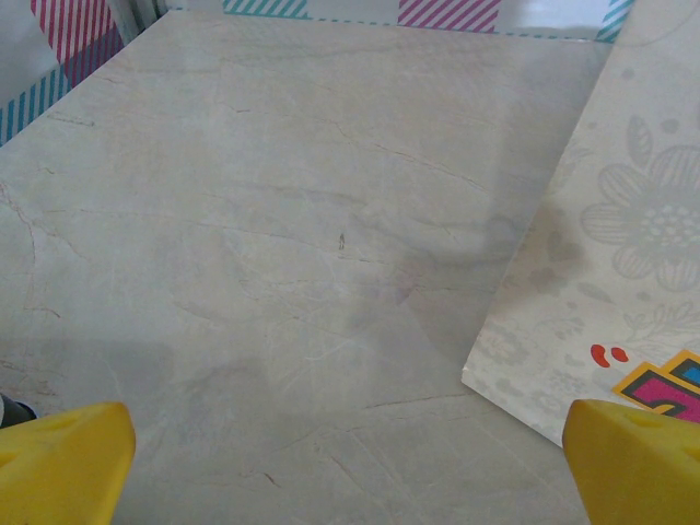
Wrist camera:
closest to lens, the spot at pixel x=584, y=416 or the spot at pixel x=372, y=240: the spot at pixel x=584, y=416
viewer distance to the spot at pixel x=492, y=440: 14.6 centimeters
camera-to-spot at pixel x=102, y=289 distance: 18.9 centimeters
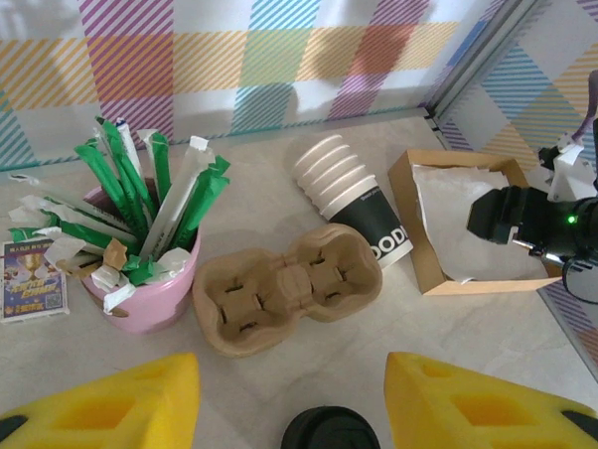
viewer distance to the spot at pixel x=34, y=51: 37.1 centimeters
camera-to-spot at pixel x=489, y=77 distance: 68.7 centimeters
